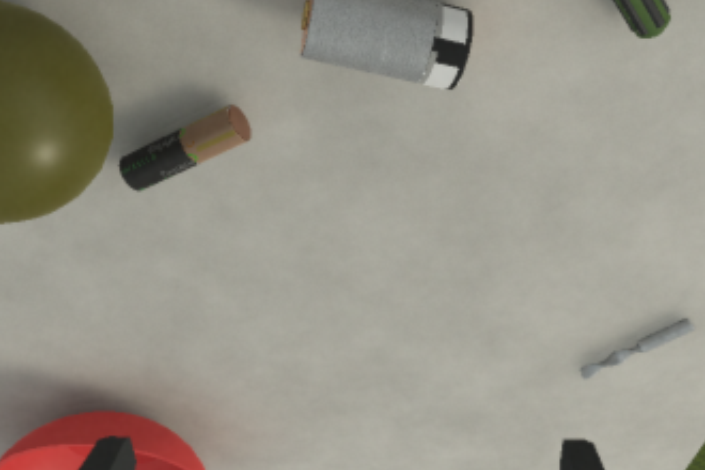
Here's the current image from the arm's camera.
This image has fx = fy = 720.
Checking alignment with the battery @ (184, 148): does the arm go left or right?
Answer: left
how far from the battery @ (385, 33) are the gripper tips right now
(Unit: mm) Just the number.
Answer: 142
Does the TCP fall short of the drill bit @ (641, 347) after 450 millimeters along its heading?
Answer: No.
